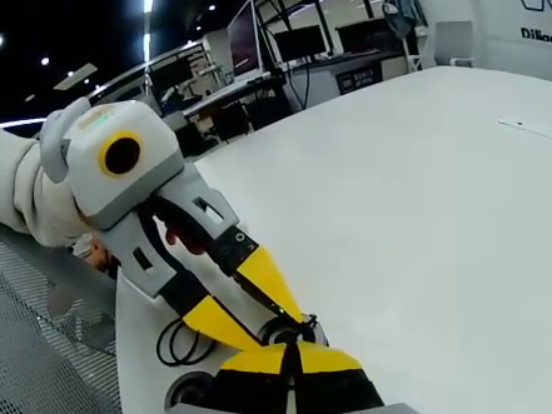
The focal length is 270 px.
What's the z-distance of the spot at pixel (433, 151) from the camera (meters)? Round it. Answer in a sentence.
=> In this image, the depth of the spot at pixel (433, 151) is roughly 0.28 m.
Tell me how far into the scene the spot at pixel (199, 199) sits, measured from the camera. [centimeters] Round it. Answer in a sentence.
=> The spot at pixel (199, 199) appears at a camera distance of 17 cm.
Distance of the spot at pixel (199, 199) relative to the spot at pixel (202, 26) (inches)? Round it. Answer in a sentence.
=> Between the spot at pixel (202, 26) and the spot at pixel (199, 199), the distance is 234 in.
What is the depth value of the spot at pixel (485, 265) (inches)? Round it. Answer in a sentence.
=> Relative to the camera, the spot at pixel (485, 265) sits at a depth of 5 in.
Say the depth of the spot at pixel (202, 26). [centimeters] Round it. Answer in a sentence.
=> Relative to the camera, the spot at pixel (202, 26) sits at a depth of 448 cm.
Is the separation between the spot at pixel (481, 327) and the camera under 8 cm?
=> No
